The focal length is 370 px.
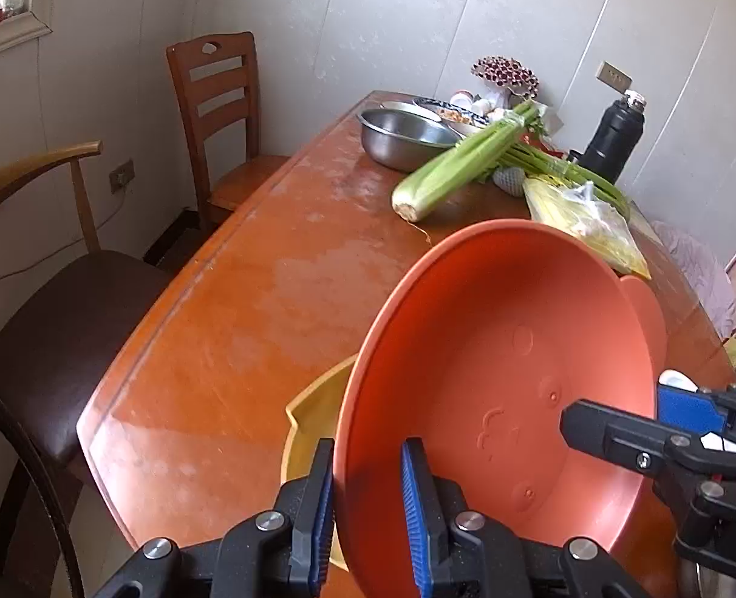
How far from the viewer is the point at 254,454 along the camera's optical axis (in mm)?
201

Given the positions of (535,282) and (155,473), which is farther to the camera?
(155,473)

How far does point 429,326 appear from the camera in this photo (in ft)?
0.406

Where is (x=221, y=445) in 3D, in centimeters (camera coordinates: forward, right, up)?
(19.9, -8.9, -8.6)

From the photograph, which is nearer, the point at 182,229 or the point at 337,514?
the point at 337,514

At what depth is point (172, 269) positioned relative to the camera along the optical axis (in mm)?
1239

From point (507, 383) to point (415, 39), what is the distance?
45.69 inches

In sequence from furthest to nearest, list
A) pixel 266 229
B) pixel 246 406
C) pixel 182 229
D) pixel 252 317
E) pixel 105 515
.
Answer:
1. pixel 182 229
2. pixel 105 515
3. pixel 266 229
4. pixel 252 317
5. pixel 246 406

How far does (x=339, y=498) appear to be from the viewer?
0.299 ft

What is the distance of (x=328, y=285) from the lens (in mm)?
322

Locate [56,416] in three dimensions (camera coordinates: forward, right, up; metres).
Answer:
(0.417, -0.499, -0.163)

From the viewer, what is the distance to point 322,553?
67mm

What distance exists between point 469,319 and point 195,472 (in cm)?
17.3

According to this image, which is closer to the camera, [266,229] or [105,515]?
[266,229]

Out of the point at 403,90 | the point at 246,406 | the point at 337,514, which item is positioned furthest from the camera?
the point at 403,90

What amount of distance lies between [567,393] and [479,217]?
0.389 m

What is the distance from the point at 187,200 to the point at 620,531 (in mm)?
1589

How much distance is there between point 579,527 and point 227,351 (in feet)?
0.784

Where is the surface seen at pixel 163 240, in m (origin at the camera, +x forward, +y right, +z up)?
(1.261, -0.773, 0.247)

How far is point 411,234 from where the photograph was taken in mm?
411

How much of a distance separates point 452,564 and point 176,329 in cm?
25.4

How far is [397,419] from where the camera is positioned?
4.60 inches

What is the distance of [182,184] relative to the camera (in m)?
1.291
